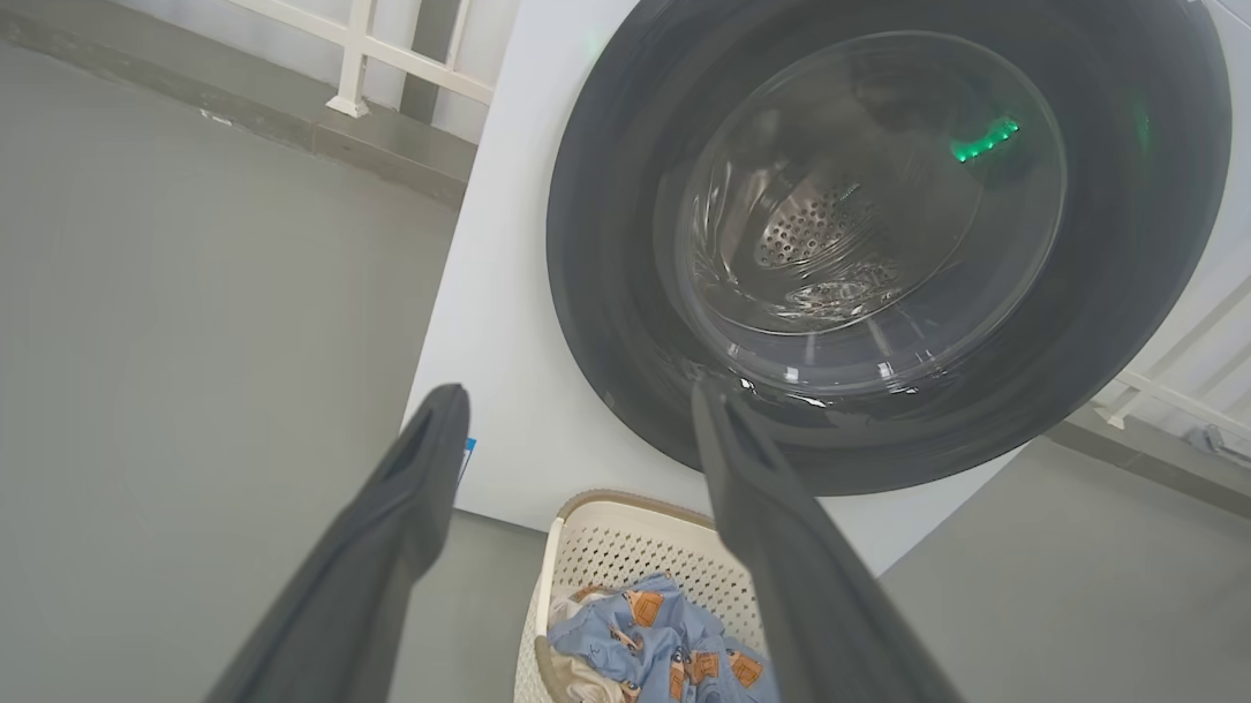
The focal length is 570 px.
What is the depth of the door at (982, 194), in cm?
38.5
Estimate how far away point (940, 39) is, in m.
0.370
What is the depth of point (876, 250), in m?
0.487
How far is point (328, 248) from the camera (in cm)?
93.7
